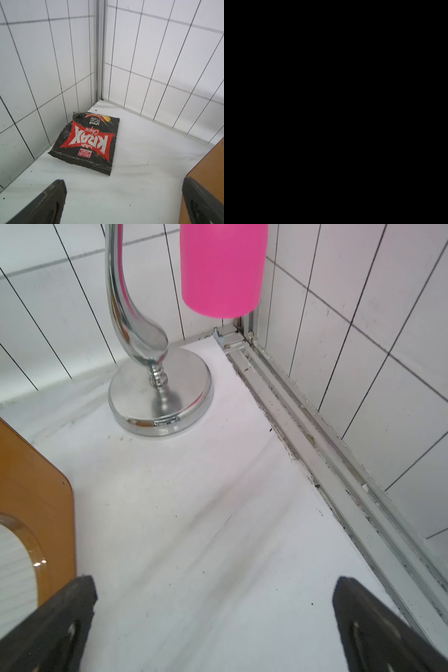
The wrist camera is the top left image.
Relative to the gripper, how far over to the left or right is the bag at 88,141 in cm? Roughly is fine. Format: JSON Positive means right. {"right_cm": -8}
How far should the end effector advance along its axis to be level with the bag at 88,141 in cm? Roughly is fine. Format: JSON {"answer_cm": 21}
